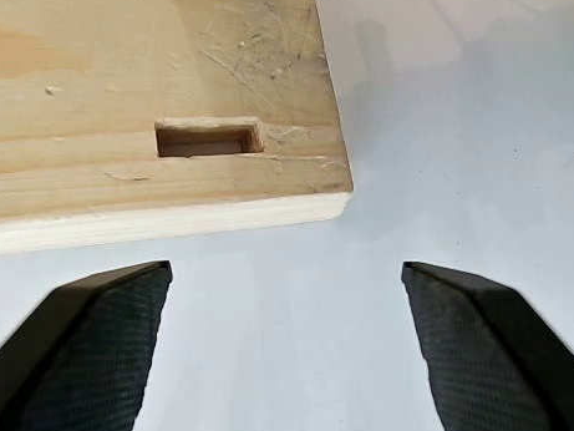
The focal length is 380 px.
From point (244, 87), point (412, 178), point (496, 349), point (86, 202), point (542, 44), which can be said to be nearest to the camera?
point (496, 349)

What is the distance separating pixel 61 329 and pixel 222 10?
0.13 m

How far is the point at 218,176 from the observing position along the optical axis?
13.1cm

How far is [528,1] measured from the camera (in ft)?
0.72

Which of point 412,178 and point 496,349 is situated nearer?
point 496,349

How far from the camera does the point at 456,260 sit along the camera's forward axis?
16.7 cm

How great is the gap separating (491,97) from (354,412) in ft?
0.54

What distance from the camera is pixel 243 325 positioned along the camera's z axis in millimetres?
141

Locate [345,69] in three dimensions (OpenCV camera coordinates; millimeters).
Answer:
(27, -68, 183)

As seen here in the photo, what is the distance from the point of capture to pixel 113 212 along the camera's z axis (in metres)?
0.12

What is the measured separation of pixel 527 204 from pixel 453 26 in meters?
0.10

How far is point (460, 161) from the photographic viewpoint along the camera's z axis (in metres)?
0.18

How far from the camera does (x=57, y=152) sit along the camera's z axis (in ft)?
0.40

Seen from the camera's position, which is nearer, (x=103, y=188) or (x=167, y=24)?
(x=103, y=188)

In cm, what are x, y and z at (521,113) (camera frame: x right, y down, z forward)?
(11.7, -5.0, 19.7)

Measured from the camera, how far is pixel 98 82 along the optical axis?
131 mm

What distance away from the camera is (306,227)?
0.16 metres

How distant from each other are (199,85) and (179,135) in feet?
0.07

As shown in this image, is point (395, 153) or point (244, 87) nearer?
point (244, 87)

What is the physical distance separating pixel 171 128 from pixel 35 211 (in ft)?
0.16

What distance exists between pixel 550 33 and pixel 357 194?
153 millimetres

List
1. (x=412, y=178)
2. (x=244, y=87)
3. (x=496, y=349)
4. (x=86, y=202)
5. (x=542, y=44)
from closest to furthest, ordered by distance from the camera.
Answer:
(x=496, y=349)
(x=86, y=202)
(x=244, y=87)
(x=412, y=178)
(x=542, y=44)

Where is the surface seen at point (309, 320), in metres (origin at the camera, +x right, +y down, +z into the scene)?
(0.009, 0.042, 0.147)
